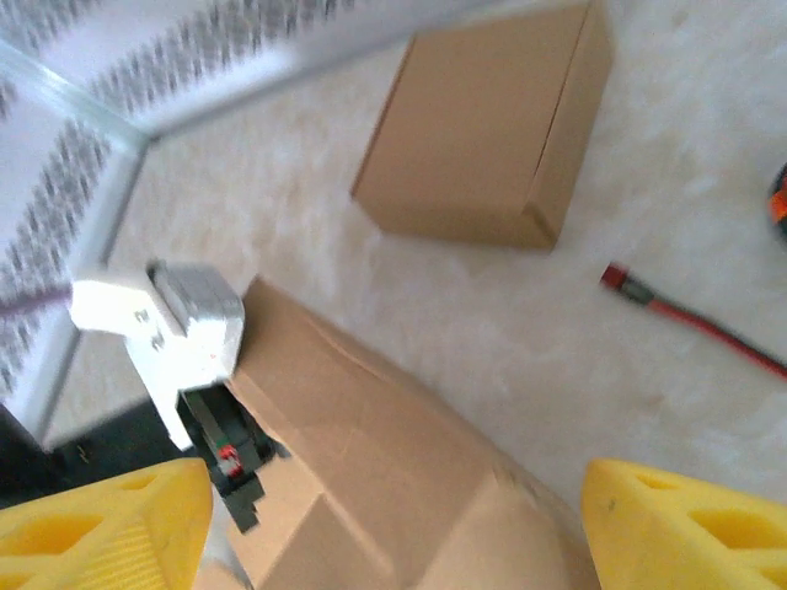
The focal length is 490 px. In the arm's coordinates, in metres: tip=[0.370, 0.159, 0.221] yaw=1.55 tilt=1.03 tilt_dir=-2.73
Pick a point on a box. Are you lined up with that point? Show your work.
Box: pixel (480, 141)
Going straight down, the gripper lands at: (623, 511)
Offset right in the image ≈ -0.035 m
Offset up in the image ≈ 0.224 m
Image right, in the arm's axes = (cos(yaw), sin(yaw)) = (cos(1.55), sin(1.55)) = (0.021, 1.000)
Image up, in the arm's axes = (-sin(yaw), cos(yaw)) = (-1.000, 0.021)
Move = offset right × image right + offset up × image up = -0.035 × (0.021, 1.000) + 0.224 × (-1.000, 0.021) = (-0.225, -0.030) m
Target = tip + move = (0.370, 0.159) + (-0.225, -0.030) = (0.145, 0.129) m
Distance to move = √((-0.225)² + (-0.030)²) = 0.227 m
Lined up (within 0.02 m)? 0.227 ≥ 0.02, so no
